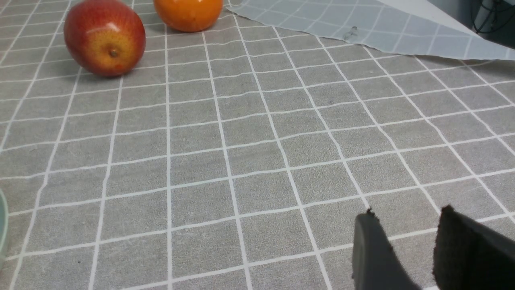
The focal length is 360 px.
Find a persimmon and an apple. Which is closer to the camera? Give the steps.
Persimmon: pixel (188, 14), depth ≈ 45.4 cm
Apple: pixel (105, 38), depth ≈ 36.0 cm
Comparison: 36.0 < 45.4
Answer: apple
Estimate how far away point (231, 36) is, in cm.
48.0
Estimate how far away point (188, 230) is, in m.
0.255
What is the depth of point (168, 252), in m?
0.243
